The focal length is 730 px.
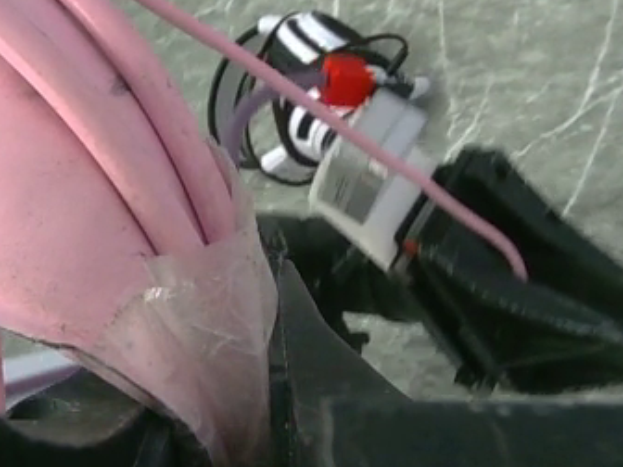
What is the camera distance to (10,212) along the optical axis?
0.259ft

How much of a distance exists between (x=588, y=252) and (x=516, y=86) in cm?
28.6

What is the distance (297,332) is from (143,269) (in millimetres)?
27

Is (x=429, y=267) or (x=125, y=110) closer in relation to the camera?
(x=125, y=110)

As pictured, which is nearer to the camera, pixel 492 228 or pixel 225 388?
pixel 225 388

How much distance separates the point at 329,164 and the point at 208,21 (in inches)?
21.50

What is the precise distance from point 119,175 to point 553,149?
0.52 metres

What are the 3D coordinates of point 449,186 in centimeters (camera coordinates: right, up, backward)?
(6.2, 2.2, -33.1)

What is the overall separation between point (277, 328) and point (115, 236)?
0.03 m

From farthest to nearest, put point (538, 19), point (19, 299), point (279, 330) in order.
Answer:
point (538, 19) → point (279, 330) → point (19, 299)

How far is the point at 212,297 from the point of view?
8.9cm

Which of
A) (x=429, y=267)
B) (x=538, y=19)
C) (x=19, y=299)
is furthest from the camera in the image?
(x=538, y=19)

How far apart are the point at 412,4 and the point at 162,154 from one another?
608mm

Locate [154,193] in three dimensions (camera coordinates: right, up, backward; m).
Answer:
(-0.019, 0.005, -0.086)

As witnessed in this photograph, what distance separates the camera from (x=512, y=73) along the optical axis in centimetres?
58.9

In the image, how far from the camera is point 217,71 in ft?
2.40

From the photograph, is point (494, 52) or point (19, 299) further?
point (494, 52)

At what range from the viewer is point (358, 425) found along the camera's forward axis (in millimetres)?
35

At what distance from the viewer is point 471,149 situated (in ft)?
1.10

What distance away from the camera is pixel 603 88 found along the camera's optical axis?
1.801ft

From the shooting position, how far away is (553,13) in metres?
0.58

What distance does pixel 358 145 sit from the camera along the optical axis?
286 mm

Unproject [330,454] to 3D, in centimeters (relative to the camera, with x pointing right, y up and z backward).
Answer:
(0.1, -1.0, -3.4)
